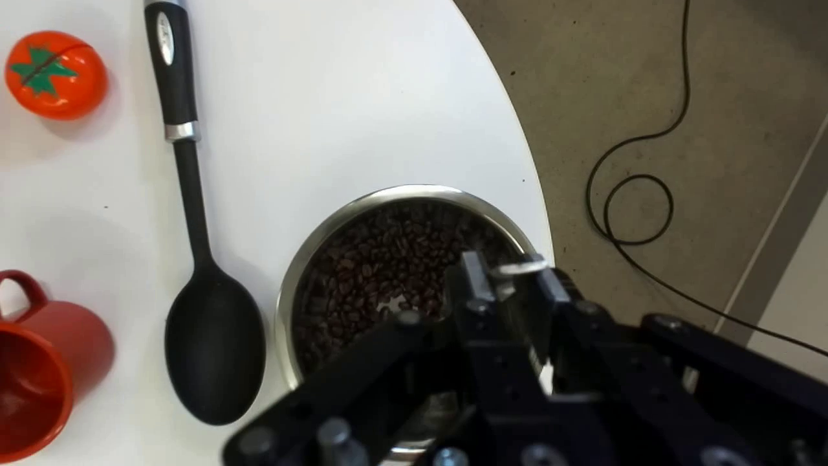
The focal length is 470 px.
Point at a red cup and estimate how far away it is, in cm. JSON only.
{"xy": [80, 343], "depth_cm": 32.3}
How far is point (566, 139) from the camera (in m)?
1.234
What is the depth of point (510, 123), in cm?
40.8
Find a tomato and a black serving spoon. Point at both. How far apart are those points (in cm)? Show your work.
Tomato: at (55, 74), depth: about 31.1 cm
Black serving spoon: at (213, 343), depth: about 35.3 cm
Difference in the image plane: about 20.4 cm
Depth difference = 35.3 - 31.1 = 4.2 cm
Total distance = sqrt(difference in the image plane^2 + depth difference^2) = sqrt(20.4^2 + 4.2^2) = 20.8 cm
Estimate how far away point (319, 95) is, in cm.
38.1
